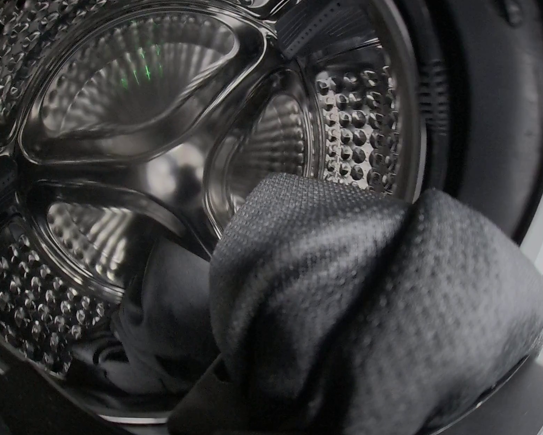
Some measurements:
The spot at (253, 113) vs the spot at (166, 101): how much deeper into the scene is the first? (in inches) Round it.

approximately 3in

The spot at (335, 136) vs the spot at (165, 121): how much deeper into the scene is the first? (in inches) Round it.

approximately 3in

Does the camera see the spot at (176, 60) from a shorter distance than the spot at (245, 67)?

yes

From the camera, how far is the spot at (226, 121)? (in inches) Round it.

approximately 9in

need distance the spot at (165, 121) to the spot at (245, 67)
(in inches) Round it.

approximately 5in

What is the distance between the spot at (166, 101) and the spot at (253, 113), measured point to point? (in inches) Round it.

approximately 5in

